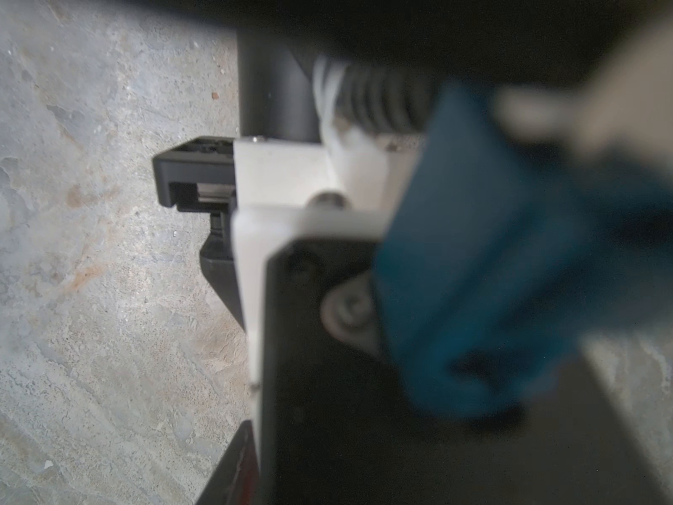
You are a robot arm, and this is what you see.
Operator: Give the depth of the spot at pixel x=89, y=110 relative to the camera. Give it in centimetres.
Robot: 14.3 centimetres
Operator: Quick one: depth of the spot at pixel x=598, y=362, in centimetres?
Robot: 22.7 centimetres
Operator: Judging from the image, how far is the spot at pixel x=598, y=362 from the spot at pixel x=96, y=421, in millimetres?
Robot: 356 millimetres
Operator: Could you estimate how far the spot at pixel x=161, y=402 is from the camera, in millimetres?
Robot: 173 millimetres
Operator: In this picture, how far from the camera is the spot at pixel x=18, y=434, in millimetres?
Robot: 158 millimetres
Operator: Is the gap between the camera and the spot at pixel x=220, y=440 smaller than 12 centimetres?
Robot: no
